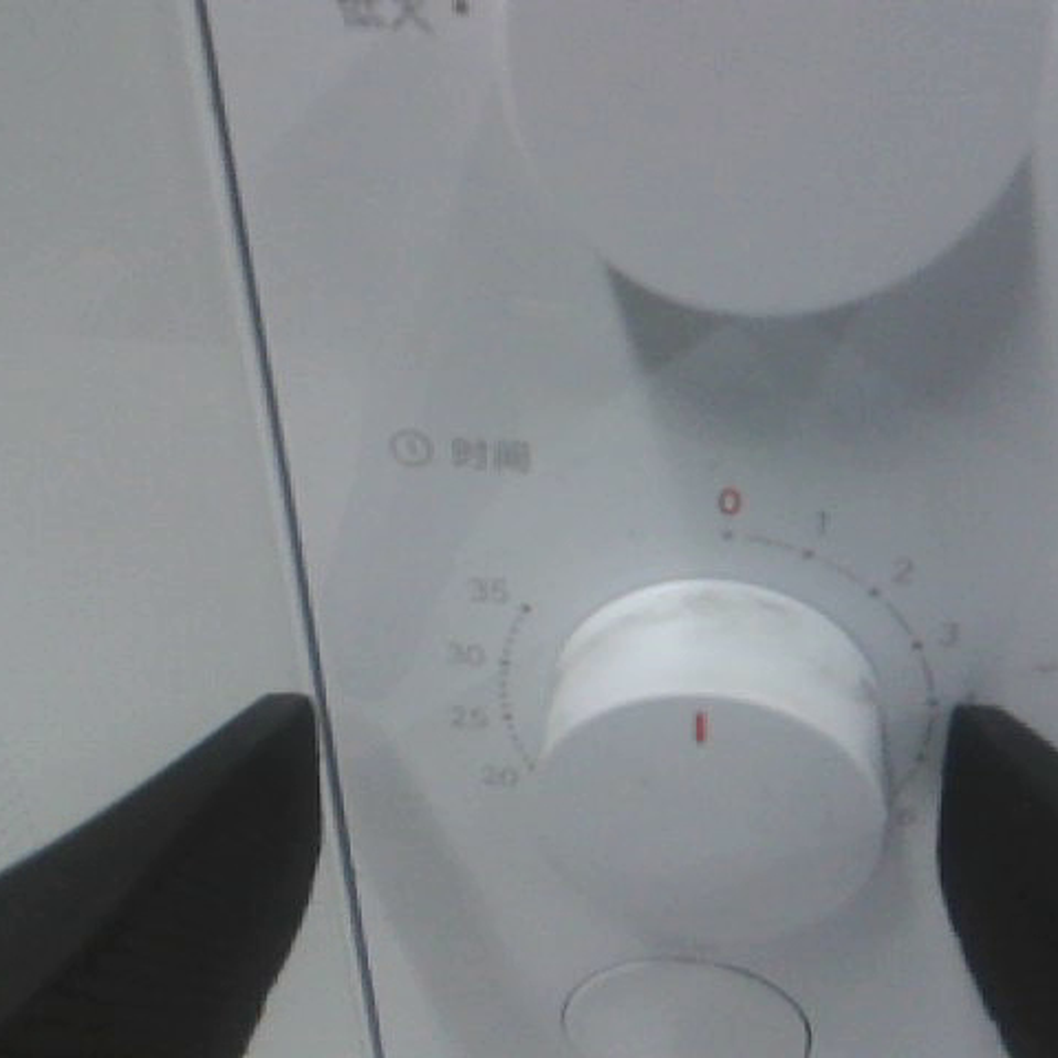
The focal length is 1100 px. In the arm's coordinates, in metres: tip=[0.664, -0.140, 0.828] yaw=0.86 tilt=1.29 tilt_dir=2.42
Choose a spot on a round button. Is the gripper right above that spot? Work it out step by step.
Round button: pixel (688, 1019)
Going straight down, the gripper lands at: (646, 778)
Error right in the image ≈ 0.009 m
Error up in the image ≈ 0.001 m
Image right, in the arm's axes = (cos(yaw), sin(yaw)) = (cos(0.86), sin(0.86)) = (0.652, 0.758)
Image up, in the arm's axes = (-sin(yaw), cos(yaw)) = (-0.758, 0.652)
Move = error right × image right + error up × image up = 0.009 × (0.652, 0.758) + 0.001 × (-0.758, 0.652) = (0.005, 0.007) m
Goal = tip + move = (0.664, -0.140) + (0.005, 0.007) = (0.669, -0.133) m
Distance to move = √(0.005² + 0.007²) = 0.009 m
Lined up (within 0.02 m)? 0.009 < 0.02, so yes
